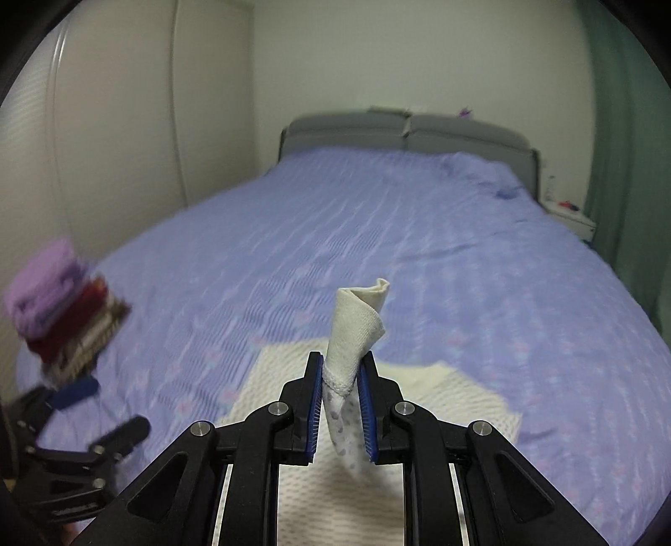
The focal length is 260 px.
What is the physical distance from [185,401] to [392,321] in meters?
0.288

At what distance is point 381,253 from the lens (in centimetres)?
49.4

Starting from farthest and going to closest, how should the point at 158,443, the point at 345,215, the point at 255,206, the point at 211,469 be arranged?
the point at 255,206 > the point at 345,215 > the point at 158,443 > the point at 211,469

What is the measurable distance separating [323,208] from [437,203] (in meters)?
0.369

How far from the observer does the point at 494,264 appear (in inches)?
17.70

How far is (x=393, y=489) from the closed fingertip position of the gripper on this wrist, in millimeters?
121

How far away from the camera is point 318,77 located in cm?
152.7

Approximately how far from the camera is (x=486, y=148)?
4.144ft

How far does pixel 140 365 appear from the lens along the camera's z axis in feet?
0.954

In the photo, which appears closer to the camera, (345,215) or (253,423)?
(253,423)

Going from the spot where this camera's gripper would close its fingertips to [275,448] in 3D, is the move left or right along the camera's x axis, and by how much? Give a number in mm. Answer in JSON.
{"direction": "left", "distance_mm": 19}

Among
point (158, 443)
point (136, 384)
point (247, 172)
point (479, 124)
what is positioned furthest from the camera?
point (247, 172)

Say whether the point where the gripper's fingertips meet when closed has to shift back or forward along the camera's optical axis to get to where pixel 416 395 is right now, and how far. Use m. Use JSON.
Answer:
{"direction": "forward", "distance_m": 0.122}

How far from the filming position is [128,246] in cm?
68.2

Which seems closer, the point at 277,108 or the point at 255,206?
the point at 255,206

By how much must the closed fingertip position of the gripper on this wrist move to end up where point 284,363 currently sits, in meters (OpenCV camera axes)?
(-0.064, 0.049, 0.160)

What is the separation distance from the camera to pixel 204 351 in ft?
1.028

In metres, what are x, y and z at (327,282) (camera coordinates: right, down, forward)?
(-0.019, -0.011, 0.419)

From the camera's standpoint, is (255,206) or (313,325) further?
(255,206)

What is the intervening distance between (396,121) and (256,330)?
1.685 metres

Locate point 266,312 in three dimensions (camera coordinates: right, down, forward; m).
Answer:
(-0.105, 0.033, 0.367)

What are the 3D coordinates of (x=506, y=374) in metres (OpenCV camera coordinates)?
(0.208, 0.105, 0.261)

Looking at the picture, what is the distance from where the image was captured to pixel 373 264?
0.461 m

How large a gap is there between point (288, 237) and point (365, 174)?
2.438ft

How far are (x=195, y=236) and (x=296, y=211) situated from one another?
0.314 m

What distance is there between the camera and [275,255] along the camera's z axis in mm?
514

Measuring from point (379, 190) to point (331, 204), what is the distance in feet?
0.782
